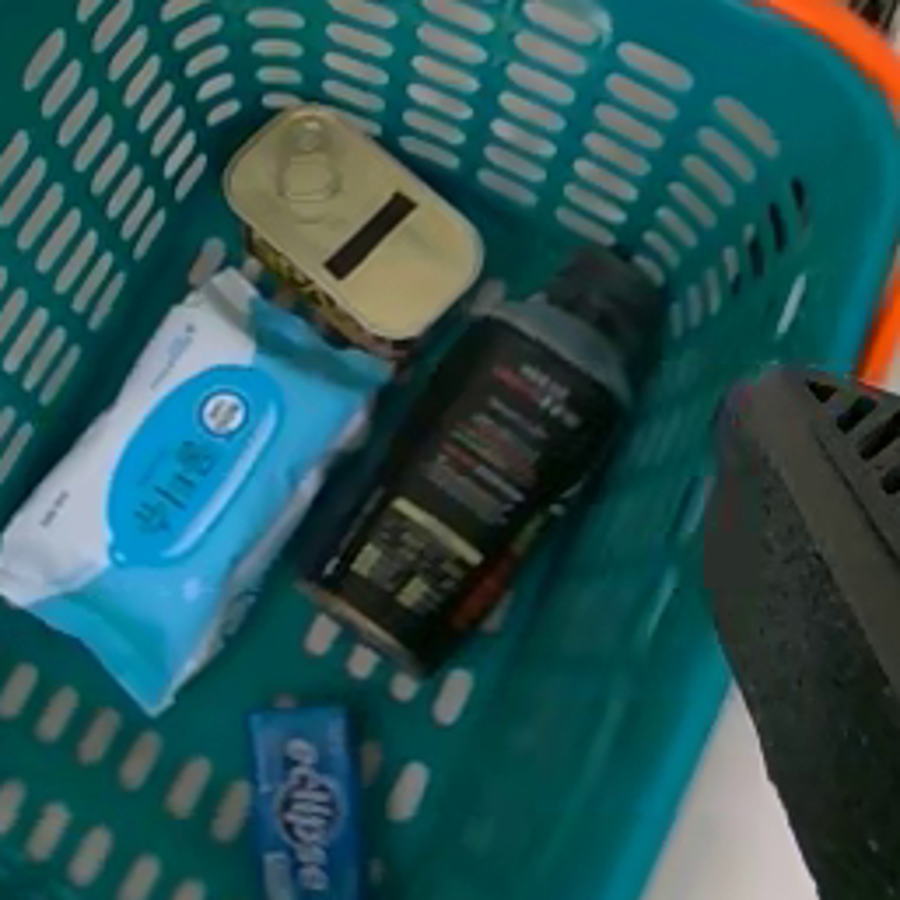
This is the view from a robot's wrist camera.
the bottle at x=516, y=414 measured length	16.9 cm
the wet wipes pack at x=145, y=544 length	14.1 cm
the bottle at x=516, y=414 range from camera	47.2 cm
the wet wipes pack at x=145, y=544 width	7.8 cm
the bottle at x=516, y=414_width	6.0 cm
